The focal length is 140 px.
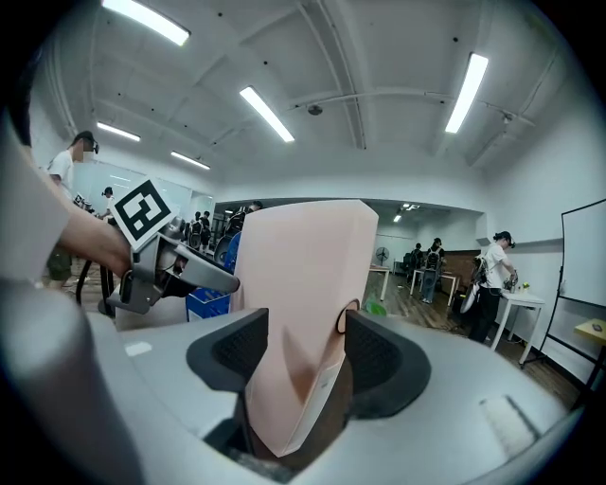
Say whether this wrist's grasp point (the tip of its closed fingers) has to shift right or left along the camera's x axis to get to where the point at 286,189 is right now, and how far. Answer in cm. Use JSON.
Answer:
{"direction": "left", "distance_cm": 49.5}

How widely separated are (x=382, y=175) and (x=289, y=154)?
248.1 cm

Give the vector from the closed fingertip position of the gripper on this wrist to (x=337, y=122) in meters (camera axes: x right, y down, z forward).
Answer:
(0.642, -2.411, 2.228)

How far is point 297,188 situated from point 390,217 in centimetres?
390.7

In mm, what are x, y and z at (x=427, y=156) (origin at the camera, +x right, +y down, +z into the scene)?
(2511, -1736, 2151)

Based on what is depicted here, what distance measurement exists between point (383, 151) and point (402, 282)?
4.534 metres

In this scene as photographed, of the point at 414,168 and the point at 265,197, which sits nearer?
the point at 414,168

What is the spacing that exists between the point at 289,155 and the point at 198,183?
11.583 feet

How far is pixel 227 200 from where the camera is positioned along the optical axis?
4735mm

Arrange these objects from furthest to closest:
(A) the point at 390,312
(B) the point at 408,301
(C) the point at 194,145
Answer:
(C) the point at 194,145 > (B) the point at 408,301 > (A) the point at 390,312

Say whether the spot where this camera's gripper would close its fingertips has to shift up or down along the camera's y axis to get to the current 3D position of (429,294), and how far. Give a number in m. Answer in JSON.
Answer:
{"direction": "down", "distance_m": 1.227}

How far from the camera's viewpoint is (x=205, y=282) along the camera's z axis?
14.8 centimetres

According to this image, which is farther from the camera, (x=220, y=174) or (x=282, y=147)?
(x=220, y=174)

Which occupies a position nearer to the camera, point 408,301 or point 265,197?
point 408,301

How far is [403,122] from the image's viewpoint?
1.802m

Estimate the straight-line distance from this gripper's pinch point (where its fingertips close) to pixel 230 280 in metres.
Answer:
0.104

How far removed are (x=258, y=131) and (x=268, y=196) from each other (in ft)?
5.709

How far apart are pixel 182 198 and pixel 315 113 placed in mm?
4943

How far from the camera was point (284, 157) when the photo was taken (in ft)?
11.995

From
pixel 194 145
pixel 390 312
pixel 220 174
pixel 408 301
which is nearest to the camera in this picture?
pixel 390 312

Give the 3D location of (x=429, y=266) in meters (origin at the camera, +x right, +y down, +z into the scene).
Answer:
(2.969, 0.619, 2.771)

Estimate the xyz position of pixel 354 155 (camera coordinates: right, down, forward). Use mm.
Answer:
(1104, -1921, 2855)

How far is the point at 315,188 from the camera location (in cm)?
322.8

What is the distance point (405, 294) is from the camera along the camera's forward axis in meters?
3.319

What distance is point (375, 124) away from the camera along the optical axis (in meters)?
2.081

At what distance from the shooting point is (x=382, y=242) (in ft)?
16.945

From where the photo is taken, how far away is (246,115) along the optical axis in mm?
2526
